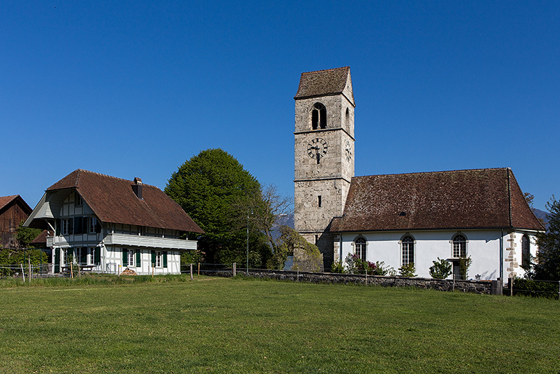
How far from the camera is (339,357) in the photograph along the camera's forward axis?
9.77 metres

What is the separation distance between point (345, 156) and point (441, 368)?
36.0m

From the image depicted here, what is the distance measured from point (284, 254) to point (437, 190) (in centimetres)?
1241

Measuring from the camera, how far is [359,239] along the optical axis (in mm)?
40906

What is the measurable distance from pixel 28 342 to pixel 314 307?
9.38 metres

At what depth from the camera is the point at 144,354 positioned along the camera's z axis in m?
9.74

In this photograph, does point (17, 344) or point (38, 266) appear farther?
point (38, 266)

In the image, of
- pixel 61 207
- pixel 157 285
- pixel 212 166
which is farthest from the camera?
pixel 212 166

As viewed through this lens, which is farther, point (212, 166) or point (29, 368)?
point (212, 166)

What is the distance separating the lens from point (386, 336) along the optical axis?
12.2 meters

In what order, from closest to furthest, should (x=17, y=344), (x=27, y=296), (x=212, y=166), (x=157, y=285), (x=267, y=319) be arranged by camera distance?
(x=17, y=344) < (x=267, y=319) < (x=27, y=296) < (x=157, y=285) < (x=212, y=166)

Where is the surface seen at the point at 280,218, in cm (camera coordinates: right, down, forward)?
(3, 246, 4341)

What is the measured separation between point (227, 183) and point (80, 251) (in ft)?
53.5

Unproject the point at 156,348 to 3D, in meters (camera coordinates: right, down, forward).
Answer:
(-2.27, 2.97, 10.20)

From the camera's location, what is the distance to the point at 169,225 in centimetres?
4112

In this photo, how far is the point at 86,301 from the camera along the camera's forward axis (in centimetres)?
1839

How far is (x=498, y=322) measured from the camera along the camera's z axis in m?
15.5

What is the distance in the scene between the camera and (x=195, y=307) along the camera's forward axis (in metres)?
16.8

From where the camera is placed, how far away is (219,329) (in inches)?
496

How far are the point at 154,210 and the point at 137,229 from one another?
291 centimetres

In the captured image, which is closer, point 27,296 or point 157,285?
point 27,296

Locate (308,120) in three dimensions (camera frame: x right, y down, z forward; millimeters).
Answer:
(2358, -5426, 45531)

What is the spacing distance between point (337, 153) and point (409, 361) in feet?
114
